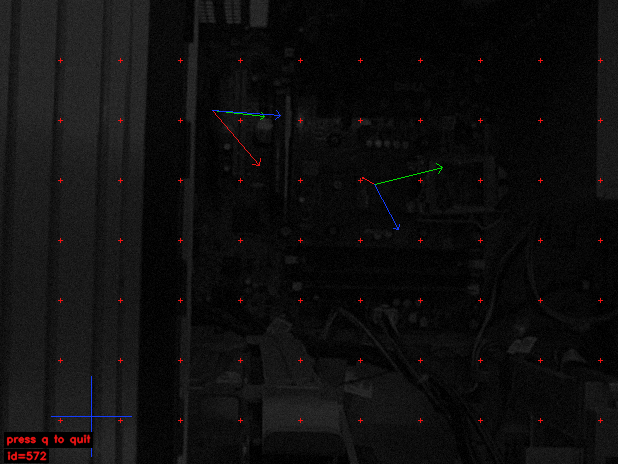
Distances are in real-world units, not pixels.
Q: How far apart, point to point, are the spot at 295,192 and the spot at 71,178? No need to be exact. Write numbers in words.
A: one hundred ninety-two millimetres
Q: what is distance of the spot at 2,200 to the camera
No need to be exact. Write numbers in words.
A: four hundred fifty-nine millimetres
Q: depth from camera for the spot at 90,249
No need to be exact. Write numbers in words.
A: four hundred sixty-three millimetres
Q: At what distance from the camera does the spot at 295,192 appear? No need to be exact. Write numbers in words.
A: four hundred sixty-four millimetres
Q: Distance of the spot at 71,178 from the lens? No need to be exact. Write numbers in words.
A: four hundred sixty-six millimetres
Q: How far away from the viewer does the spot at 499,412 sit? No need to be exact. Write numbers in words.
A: four hundred millimetres
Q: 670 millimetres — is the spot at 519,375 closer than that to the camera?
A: yes
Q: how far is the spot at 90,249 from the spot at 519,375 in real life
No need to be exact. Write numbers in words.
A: three hundred forty-seven millimetres
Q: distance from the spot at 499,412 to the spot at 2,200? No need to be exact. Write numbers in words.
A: four hundred twenty-eight millimetres
